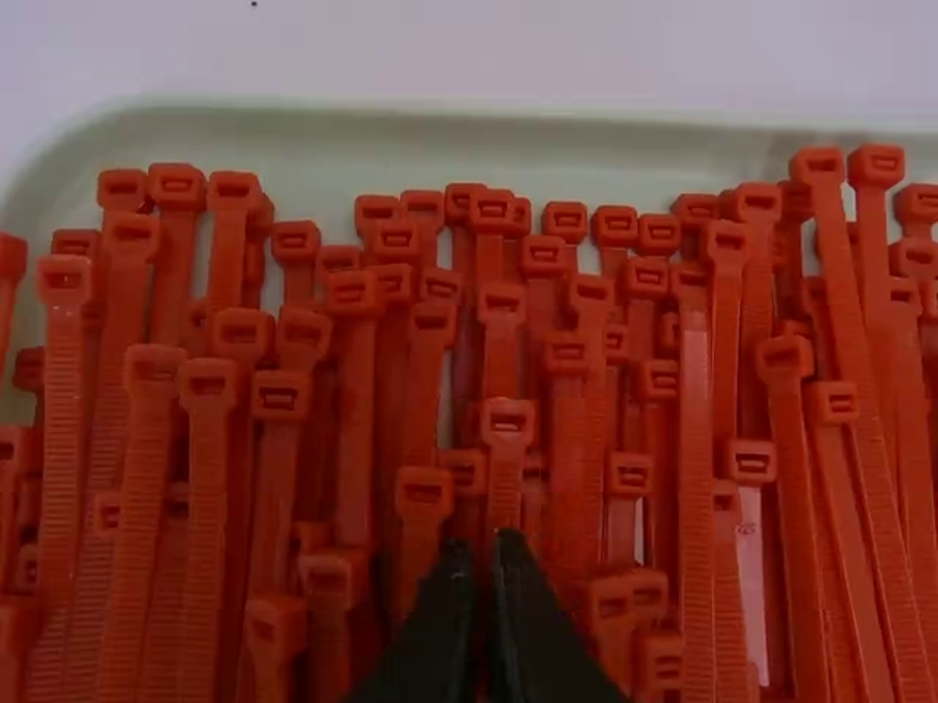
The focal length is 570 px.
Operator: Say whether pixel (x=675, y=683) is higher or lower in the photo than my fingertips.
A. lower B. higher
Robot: A.
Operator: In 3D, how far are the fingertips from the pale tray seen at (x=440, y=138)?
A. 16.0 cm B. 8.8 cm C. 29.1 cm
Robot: B.
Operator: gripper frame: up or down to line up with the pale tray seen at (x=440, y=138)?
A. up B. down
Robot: A.
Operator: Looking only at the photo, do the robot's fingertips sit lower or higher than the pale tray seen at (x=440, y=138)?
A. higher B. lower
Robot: B.
